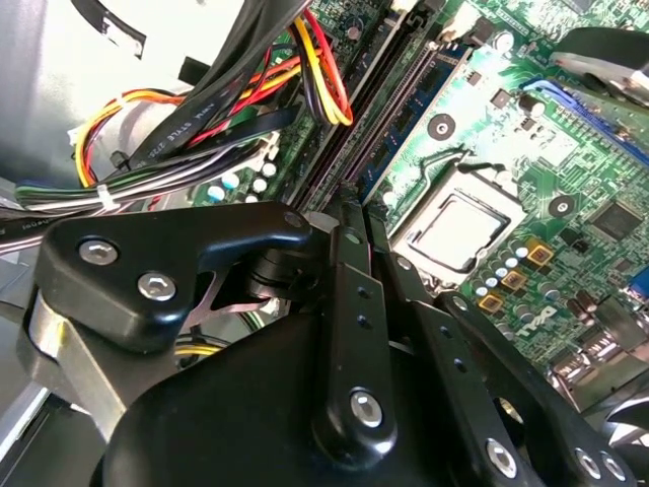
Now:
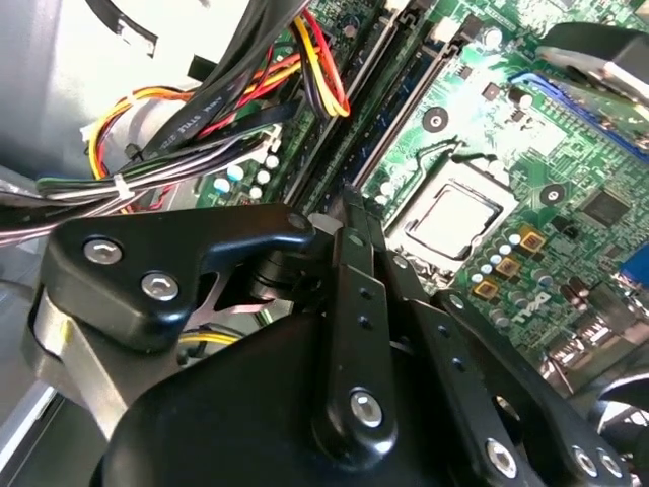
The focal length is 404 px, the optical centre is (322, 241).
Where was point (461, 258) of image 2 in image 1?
[466, 270]
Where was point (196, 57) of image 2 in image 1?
[188, 59]
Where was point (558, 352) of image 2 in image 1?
[563, 367]
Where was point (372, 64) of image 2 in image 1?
[377, 68]
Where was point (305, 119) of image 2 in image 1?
[305, 124]
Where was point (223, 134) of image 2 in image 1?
[216, 142]
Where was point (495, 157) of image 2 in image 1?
[503, 167]
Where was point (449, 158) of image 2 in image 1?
[455, 168]
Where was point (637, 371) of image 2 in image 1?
[647, 392]
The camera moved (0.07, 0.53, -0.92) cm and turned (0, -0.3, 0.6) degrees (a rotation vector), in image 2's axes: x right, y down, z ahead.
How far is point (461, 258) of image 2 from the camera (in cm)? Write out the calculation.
Same point in image 1: (466, 270)
Lens distortion: small
Corrected for the turn = (466, 270) rotated by (0, 0.3, -0.6) degrees = (469, 269)
Disparity in y = 269 - 258 = 11 px
Pixels from centre = 269 - 241 = 28 px
Depth = (focal length * move down - pixels from centre * move ahead) / disparity = (404 * 0.53 - 28 * (-0.92)) / 11 = (214.12 - (-25.76)) / 11 = 239.88 / 11 = 21.8 cm
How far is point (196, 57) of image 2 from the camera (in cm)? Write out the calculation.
Same point in image 1: (188, 59)
Lens distortion: small
Corrected for the turn = (188, 59) rotated by (0, 0.3, -0.6) degrees = (188, 61)
Disparity in x = 188 - 196 = -8 px, too small to triangulate
Depth: about 12.8 cm
